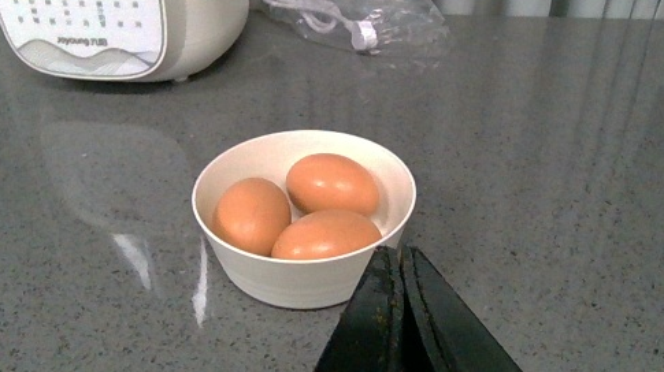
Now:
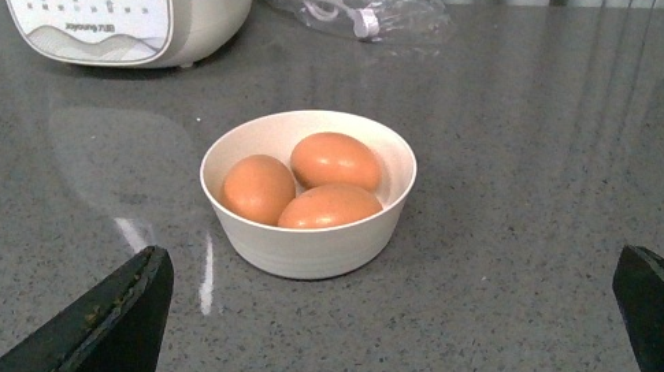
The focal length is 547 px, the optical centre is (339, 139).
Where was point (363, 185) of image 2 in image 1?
[361, 209]
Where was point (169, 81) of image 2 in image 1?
[163, 95]
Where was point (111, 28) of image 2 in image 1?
[104, 41]
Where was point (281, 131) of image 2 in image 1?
[276, 152]
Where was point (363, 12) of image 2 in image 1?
[361, 25]
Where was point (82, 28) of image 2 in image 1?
[74, 41]
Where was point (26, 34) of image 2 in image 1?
[17, 48]
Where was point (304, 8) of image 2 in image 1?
[301, 20]
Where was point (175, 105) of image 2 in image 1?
[169, 121]
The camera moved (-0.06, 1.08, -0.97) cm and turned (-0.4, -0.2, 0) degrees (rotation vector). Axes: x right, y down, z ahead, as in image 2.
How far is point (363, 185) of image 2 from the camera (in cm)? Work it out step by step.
Match in image 1: (361, 209)
Lens distortion: small
Without the rotation = (361, 209) rotated by (0.4, 0.2, 0) degrees = (363, 205)
Parallax in y = 205 - 185 = 20 px
Pixels from centre = 205 - 139 = 66 px
Depth = (focal length * move down - pixels from centre * move ahead) / parallax = (547 * 1.08 - 66 * (-0.97)) / 20 = (590.76 - (-64.02)) / 20 = 654.78 / 20 = 32.7 cm
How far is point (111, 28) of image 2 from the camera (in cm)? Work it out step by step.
Match in image 1: (104, 41)
Lens distortion: small
Without the rotation = (104, 41) rotated by (0.4, 0.2, 0) degrees = (106, 37)
Parallax in y = 37 - 28 = 9 px, too small to triangulate
Estimated depth ≈ 47.0 cm
